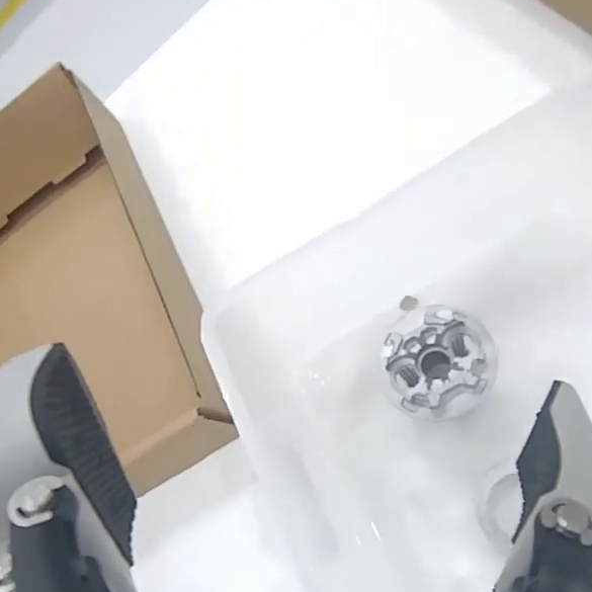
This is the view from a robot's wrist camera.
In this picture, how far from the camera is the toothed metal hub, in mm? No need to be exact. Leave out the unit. 233
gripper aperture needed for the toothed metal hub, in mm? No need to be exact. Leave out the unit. 54
